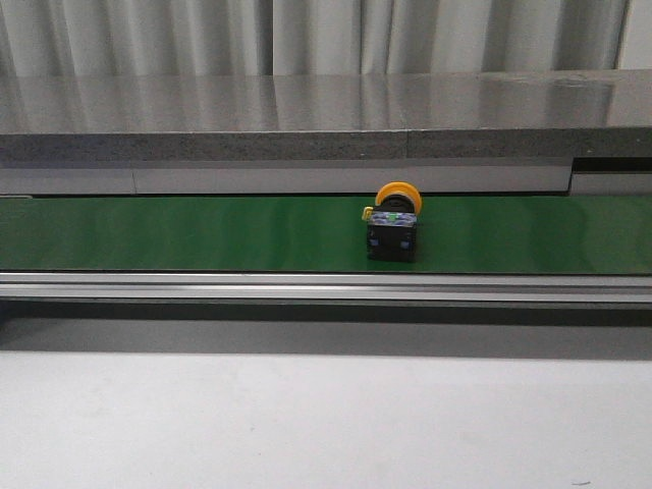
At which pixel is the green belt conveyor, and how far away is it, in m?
(281, 248), 0.391 m
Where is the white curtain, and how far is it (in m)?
(39, 38), 1.254 m
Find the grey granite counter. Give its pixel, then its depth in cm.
(45, 118), 130.1 cm
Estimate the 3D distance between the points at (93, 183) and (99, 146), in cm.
6.5
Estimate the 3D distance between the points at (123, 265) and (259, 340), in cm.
11.7
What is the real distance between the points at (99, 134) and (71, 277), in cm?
35.4
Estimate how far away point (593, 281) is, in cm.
35.4
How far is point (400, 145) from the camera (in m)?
0.646
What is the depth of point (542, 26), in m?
1.194
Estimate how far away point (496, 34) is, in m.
1.212
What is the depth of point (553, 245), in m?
0.384
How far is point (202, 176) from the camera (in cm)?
69.4
